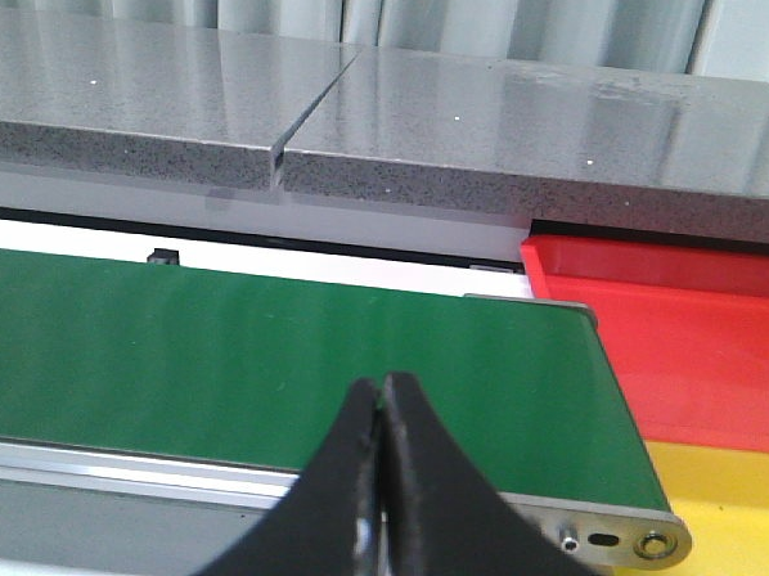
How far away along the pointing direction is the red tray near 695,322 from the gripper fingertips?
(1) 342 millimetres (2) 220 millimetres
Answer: (1)
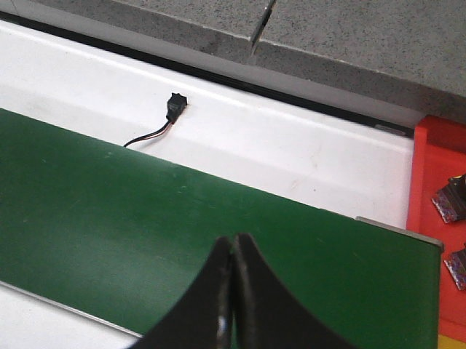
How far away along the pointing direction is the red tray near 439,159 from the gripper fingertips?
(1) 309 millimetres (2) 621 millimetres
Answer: (1)
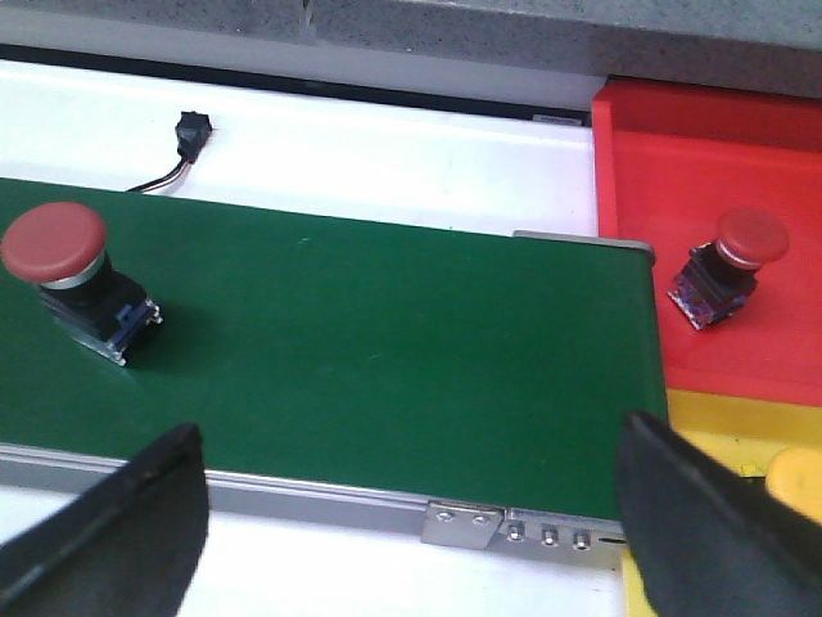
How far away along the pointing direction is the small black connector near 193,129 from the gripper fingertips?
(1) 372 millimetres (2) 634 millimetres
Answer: (1)
